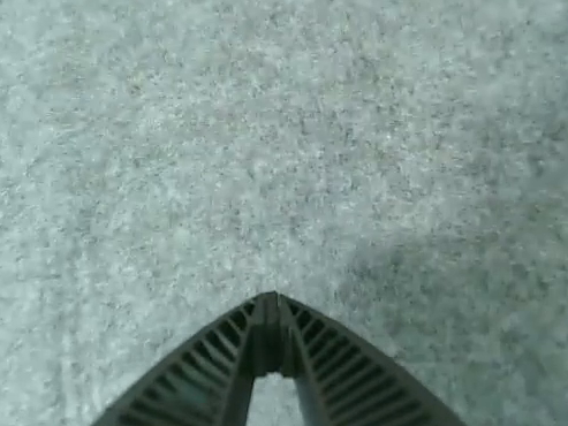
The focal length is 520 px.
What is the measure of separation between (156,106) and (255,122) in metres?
0.049

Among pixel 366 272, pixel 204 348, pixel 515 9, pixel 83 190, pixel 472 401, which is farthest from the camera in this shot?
pixel 83 190

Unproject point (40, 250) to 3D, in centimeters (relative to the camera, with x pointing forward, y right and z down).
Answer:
(21.9, -9.9, 1.5)

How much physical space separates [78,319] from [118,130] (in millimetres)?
83

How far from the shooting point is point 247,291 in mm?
187

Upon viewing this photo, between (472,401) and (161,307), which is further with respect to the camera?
(161,307)

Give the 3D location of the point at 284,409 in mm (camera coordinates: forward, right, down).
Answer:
(168, 0, 63)

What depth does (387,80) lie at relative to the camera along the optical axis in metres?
0.204

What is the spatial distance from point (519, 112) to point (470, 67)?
0.026 m

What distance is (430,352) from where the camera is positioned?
0.163 meters

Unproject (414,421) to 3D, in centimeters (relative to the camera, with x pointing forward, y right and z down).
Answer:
(8.3, 2.1, 3.4)

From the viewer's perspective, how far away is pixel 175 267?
199mm

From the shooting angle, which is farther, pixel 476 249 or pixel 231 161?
pixel 231 161

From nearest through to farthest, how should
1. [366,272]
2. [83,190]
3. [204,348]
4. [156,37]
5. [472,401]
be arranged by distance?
[204,348]
[472,401]
[366,272]
[83,190]
[156,37]

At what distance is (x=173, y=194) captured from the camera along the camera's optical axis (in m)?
0.212

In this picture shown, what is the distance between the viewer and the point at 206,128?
0.220 m

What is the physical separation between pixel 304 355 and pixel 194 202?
0.115m

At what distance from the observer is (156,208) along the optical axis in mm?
211

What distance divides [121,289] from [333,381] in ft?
0.416

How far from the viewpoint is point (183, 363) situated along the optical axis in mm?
103

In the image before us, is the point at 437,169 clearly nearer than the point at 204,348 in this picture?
No

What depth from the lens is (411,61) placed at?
204 mm

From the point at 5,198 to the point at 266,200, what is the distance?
0.399ft
